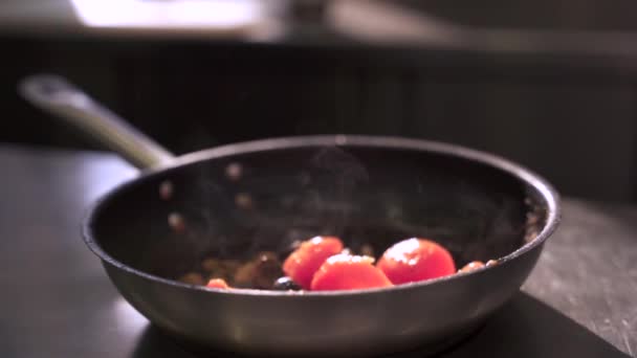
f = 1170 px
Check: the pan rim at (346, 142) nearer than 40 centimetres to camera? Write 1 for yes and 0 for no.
0
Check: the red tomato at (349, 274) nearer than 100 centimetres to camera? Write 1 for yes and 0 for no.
1
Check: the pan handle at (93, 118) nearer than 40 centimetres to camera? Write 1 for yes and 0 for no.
0
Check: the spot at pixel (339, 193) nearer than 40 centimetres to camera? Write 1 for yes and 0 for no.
0
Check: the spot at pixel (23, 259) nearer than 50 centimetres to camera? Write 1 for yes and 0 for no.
0
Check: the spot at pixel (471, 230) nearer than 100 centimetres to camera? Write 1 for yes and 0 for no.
1
